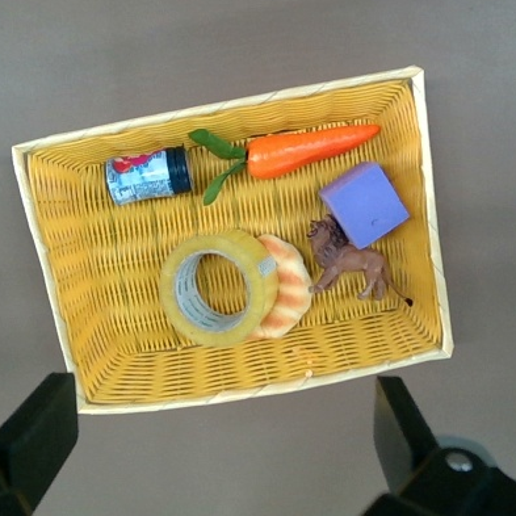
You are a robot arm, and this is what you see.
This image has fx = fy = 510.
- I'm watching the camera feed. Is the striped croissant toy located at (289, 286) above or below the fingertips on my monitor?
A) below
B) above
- B
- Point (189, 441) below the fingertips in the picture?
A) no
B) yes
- B
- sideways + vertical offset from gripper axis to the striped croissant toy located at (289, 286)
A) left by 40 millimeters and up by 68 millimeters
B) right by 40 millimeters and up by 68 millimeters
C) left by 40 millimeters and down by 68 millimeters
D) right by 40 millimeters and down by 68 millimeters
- D
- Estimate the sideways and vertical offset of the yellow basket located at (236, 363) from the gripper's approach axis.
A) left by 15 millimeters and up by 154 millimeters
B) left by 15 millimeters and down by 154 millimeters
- B
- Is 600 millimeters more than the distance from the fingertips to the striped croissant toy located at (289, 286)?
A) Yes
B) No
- A
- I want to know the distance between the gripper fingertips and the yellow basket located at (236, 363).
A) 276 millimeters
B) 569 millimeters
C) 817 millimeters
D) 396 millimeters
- D
